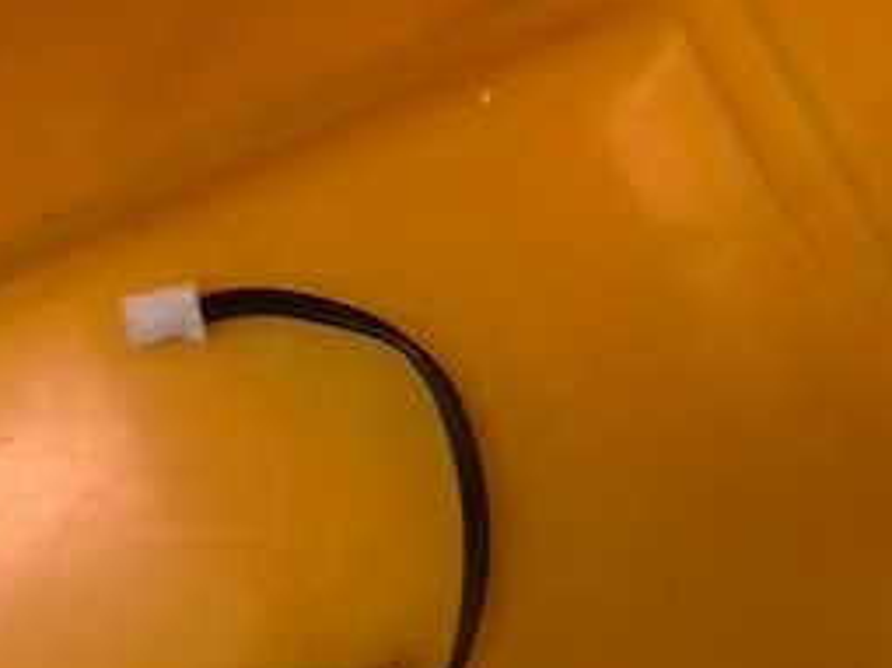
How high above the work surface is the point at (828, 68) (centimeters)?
Around 2.8 centimetres

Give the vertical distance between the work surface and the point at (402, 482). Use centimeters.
Around 0.0 centimetres

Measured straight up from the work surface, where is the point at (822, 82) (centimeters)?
Around 2.6 centimetres

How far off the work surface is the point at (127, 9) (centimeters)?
Around 5.3 centimetres

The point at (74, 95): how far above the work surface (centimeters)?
Around 4.2 centimetres

